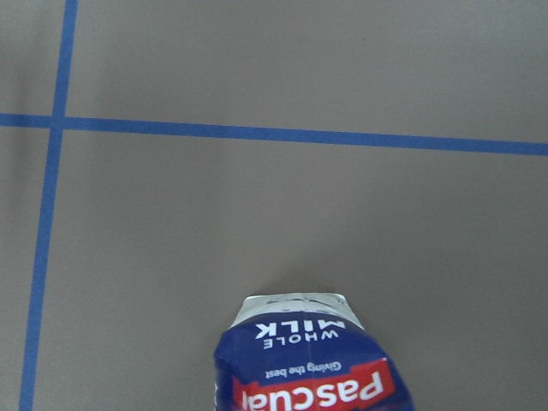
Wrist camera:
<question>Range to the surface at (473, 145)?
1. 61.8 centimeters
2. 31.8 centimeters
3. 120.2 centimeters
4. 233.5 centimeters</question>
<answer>2. 31.8 centimeters</answer>
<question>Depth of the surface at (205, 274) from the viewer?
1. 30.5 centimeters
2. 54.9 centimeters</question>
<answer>1. 30.5 centimeters</answer>
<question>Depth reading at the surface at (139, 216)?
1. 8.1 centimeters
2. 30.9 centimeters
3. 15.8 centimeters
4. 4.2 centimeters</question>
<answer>2. 30.9 centimeters</answer>
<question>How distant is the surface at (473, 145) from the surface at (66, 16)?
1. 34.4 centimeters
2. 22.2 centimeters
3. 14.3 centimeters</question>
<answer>1. 34.4 centimeters</answer>
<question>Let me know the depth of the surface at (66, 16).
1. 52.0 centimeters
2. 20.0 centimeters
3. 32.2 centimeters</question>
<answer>3. 32.2 centimeters</answer>
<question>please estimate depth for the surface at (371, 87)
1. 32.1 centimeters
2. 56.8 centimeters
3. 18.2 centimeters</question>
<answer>1. 32.1 centimeters</answer>
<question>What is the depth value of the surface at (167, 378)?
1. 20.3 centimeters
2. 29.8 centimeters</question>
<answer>2. 29.8 centimeters</answer>
